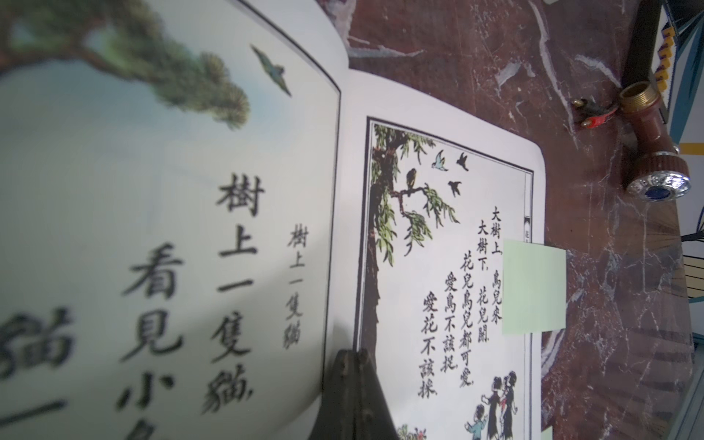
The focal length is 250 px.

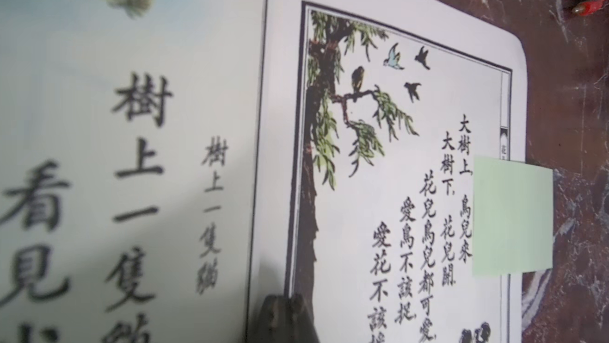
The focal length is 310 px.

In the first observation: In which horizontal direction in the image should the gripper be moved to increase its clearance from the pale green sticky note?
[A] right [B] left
B

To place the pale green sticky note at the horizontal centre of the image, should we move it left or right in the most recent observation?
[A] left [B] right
A

